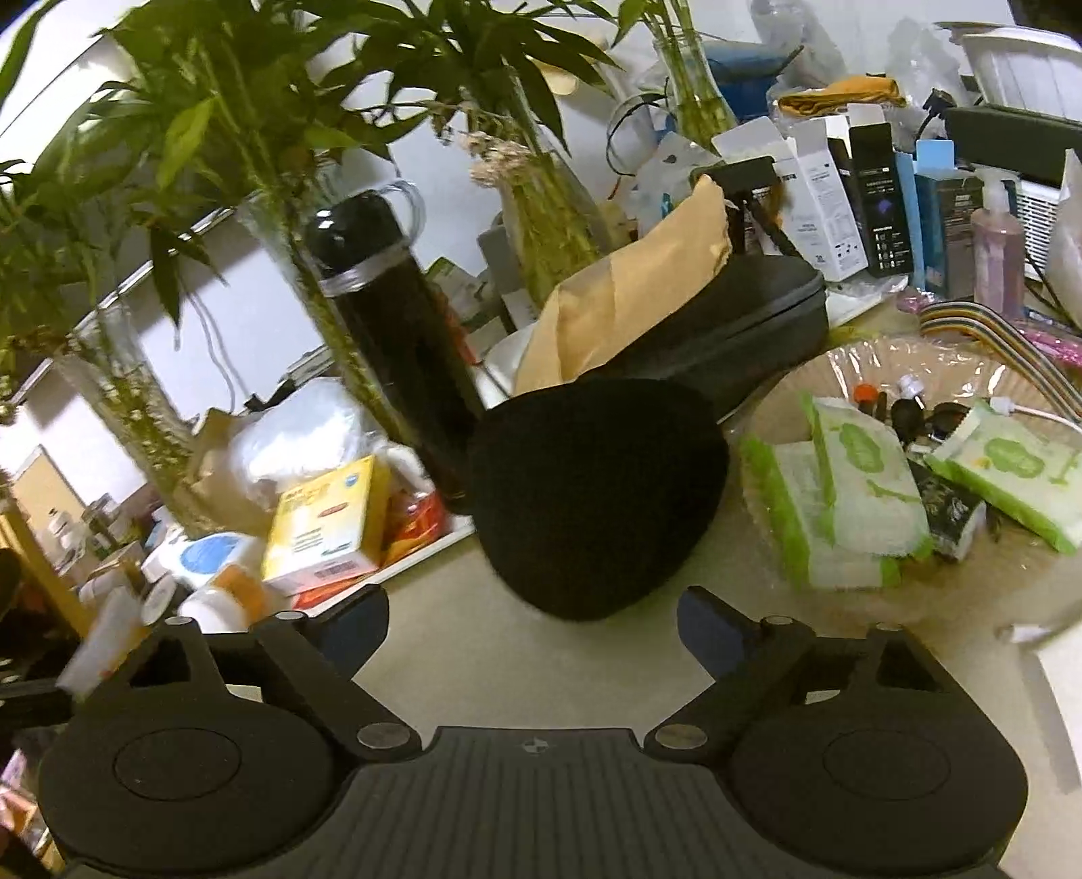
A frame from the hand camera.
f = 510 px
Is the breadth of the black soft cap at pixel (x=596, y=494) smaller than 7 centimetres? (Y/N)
N
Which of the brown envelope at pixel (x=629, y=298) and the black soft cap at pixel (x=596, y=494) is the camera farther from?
the brown envelope
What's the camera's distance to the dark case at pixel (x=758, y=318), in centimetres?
30.3 centimetres
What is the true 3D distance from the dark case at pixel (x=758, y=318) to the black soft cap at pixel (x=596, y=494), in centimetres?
17.9 centimetres
